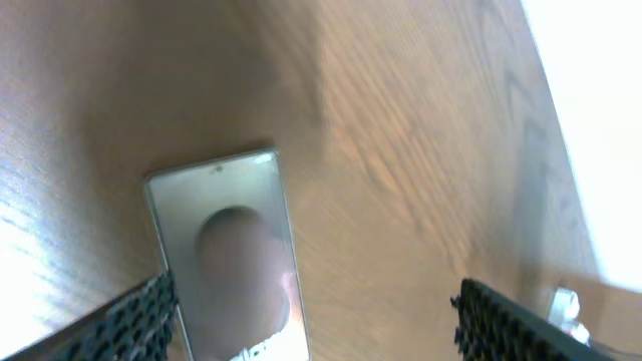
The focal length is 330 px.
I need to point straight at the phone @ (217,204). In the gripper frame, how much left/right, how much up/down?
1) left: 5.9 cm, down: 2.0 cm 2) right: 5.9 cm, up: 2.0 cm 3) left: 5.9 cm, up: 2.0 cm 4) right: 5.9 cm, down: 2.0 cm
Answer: 1)
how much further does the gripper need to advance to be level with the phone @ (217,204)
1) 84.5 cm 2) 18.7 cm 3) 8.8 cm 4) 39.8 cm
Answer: 3)
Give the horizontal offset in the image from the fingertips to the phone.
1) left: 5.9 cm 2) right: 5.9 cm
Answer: 1)
